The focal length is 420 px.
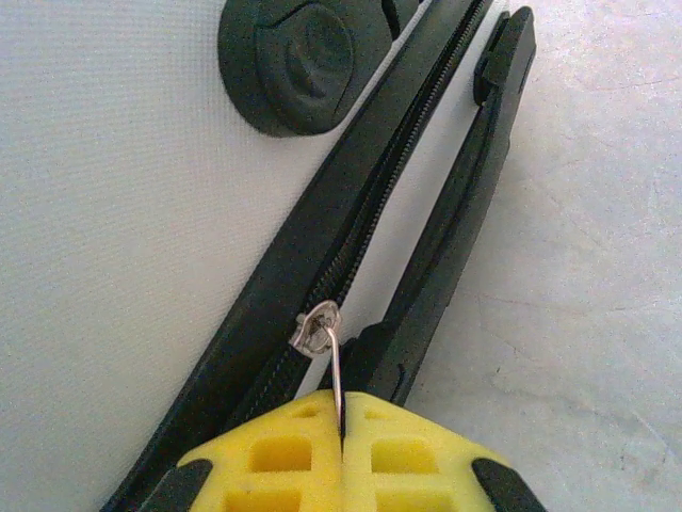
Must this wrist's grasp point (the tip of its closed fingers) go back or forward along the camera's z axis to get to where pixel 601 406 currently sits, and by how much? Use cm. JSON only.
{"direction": "forward", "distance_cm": 5.9}

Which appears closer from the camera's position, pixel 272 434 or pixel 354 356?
pixel 272 434

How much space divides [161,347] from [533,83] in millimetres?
278

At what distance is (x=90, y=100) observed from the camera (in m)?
0.065

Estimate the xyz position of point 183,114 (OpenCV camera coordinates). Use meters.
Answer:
(-0.028, -0.026, 0.076)

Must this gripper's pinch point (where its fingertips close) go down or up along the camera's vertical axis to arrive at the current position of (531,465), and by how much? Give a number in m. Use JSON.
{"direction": "down", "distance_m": 0.041}

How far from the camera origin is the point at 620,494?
0.445 feet

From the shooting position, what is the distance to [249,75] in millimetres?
79

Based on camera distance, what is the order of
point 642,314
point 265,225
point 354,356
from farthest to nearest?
point 642,314, point 354,356, point 265,225

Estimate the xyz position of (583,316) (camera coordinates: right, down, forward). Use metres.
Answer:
(0.103, 0.024, 0.172)

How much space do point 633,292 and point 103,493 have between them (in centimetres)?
19.0

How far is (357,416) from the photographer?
3.08 inches

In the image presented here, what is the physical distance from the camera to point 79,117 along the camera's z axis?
6.5 cm

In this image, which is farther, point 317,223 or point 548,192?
point 548,192

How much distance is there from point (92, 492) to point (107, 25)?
8.1 centimetres

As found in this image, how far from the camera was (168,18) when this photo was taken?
0.072 metres

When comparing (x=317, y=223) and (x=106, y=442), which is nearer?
(x=106, y=442)

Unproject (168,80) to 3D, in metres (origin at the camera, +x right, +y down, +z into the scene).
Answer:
(-0.029, -0.031, 0.073)

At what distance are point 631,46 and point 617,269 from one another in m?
0.157

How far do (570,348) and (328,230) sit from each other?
122 mm

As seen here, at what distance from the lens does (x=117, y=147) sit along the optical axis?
69 millimetres

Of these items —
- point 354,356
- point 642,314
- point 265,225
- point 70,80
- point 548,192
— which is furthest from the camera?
point 548,192

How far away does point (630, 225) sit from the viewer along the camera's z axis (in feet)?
0.606

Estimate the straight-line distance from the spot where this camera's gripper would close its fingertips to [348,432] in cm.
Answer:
2.2

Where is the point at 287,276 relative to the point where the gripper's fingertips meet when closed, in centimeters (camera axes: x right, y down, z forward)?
(-1.3, -3.1, 0.6)

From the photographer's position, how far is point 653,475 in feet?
0.442

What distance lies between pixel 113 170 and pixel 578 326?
6.92 inches
